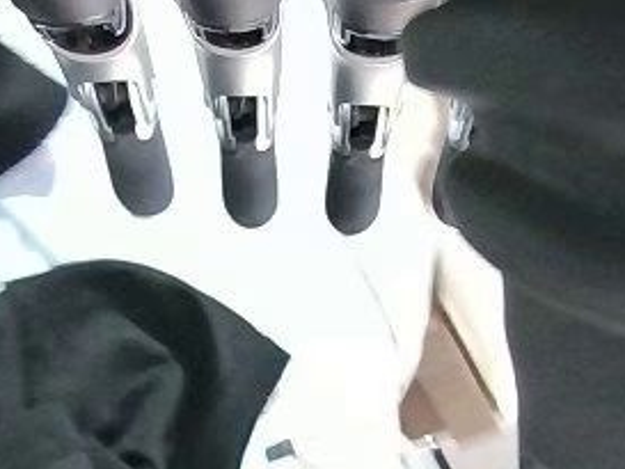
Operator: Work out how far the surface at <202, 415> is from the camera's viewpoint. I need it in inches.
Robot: About 13.1 inches
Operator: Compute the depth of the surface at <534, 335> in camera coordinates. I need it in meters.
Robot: About 0.062 meters
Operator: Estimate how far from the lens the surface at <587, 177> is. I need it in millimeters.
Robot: About 57 millimeters
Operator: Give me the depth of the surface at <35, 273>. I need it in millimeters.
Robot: About 311 millimeters
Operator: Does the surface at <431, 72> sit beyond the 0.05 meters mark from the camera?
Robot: Yes
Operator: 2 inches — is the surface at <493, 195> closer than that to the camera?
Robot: No
